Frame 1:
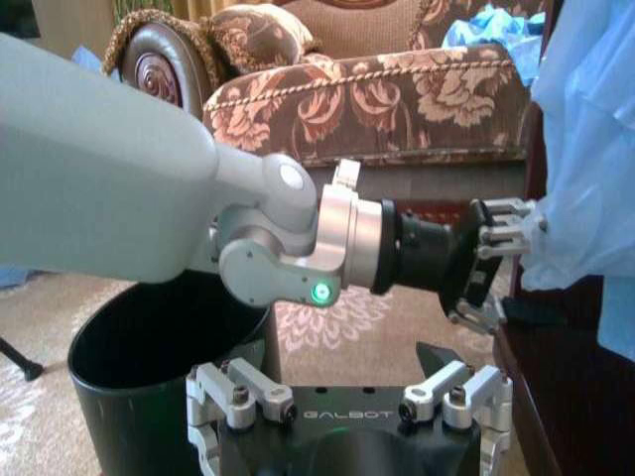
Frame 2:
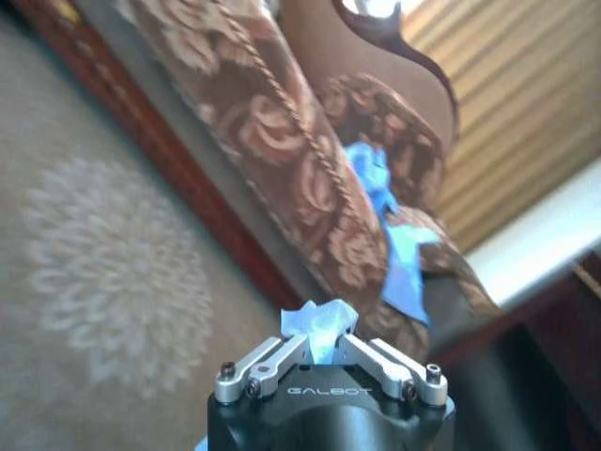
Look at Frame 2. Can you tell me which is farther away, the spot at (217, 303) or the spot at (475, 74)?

the spot at (475, 74)

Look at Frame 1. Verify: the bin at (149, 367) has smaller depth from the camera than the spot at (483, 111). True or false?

true

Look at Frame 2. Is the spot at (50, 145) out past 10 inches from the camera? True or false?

true

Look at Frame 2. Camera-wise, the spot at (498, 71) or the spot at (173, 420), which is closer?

the spot at (173, 420)

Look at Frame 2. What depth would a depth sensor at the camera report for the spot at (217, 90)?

25.0 inches

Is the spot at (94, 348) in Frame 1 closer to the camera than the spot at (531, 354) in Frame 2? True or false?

true

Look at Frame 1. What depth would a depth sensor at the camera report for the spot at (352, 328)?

31.5 inches

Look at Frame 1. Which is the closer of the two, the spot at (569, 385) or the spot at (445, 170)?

the spot at (569, 385)

